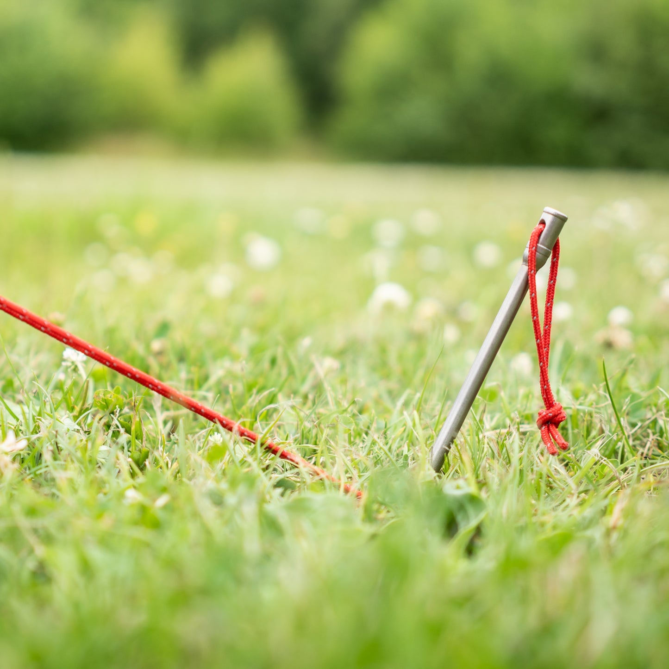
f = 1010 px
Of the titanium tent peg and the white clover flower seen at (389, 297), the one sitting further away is the white clover flower.
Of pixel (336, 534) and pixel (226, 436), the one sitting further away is pixel (226, 436).
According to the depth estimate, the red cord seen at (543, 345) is 28.7 cm from the camera.
